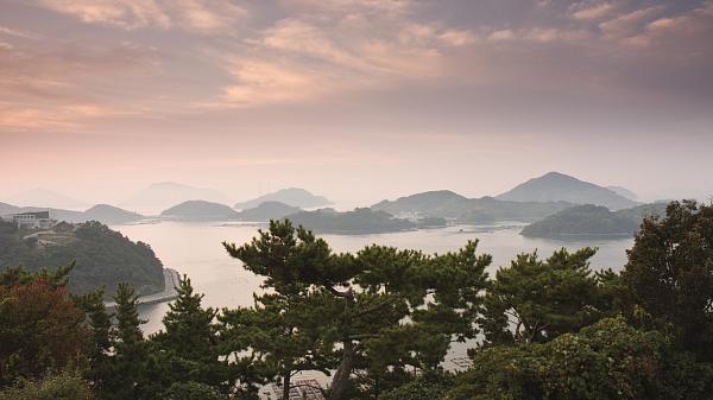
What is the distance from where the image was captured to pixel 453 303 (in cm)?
1330

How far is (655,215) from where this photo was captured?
32.1 feet

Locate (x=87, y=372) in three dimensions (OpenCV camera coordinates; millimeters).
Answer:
(-7378, 4723, 12312)

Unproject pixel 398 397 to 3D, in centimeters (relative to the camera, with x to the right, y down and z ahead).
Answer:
(84, 390, 889)

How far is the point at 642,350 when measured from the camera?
7.69 meters

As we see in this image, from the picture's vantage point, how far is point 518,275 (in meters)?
13.4

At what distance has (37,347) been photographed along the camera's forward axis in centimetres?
1097

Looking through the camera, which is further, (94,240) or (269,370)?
(94,240)

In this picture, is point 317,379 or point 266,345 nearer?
point 266,345

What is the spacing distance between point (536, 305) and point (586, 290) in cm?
139

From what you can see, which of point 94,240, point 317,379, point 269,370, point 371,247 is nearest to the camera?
point 371,247

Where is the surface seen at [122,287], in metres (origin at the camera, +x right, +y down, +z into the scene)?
(-7.77, 2.92, 14.94)

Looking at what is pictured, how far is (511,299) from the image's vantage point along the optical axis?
13148 mm

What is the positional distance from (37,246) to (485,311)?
76.7 metres

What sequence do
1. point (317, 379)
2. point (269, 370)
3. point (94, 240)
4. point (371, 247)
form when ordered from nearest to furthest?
point (371, 247), point (269, 370), point (317, 379), point (94, 240)

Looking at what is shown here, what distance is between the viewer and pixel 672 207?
9.62 m

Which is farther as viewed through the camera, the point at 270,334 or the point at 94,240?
the point at 94,240

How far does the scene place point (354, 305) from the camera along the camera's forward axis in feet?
35.4

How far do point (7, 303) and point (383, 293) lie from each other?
8.88m

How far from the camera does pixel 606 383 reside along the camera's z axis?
717cm

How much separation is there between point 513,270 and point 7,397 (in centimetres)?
1234

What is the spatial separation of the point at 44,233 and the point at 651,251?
92.6 m

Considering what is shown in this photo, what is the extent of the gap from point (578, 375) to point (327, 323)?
5.52 meters
